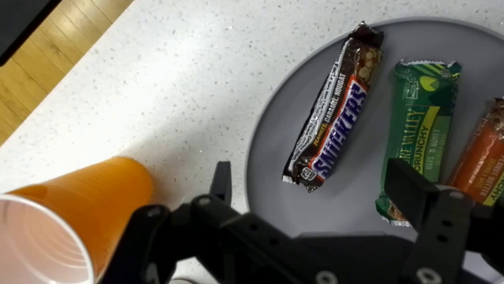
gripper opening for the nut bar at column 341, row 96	4 centimeters
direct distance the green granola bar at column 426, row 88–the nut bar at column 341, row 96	6 centimeters
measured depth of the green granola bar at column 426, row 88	21 centimeters
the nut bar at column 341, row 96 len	13 centimeters
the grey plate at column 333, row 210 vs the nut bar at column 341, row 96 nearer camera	the nut bar
